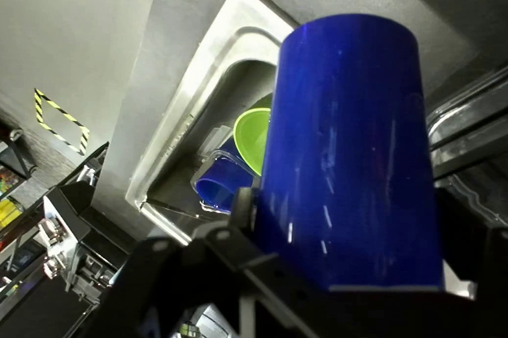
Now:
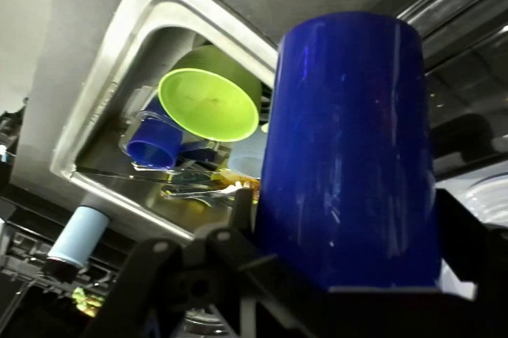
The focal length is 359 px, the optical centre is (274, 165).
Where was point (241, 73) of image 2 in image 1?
hidden
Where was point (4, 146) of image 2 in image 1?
[93, 170]
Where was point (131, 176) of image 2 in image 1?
[197, 215]
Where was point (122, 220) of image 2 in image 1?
hidden
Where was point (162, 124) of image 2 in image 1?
[234, 166]
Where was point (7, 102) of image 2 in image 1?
[112, 134]
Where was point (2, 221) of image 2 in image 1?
[76, 240]
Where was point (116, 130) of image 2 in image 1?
[190, 167]
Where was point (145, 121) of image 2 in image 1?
[217, 160]
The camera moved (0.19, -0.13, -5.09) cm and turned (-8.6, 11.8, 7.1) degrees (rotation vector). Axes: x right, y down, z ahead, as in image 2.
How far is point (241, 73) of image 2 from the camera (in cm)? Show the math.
Same point in image 1: hidden, so can't triangulate
Depth: about 45.7 cm
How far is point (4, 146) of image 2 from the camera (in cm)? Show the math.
Same point in image 1: (93, 170)
Lens distortion: small
With the camera's turn undone = (93, 170) rotated by (8.6, -11.8, -7.1) degrees = (-14, 143)
Shift in x = -14 - 4 = -18 px
Pixels from centre = -14 - 274 = -288 px
Depth = (focal length * move right - pixels from centre * move ahead) / shift = (359 * 0.19 - (-288) * (-5.09)) / (-18) = (68.21 - 1465.92) / (-18) = -1397.71 / (-18) = 77.7 cm
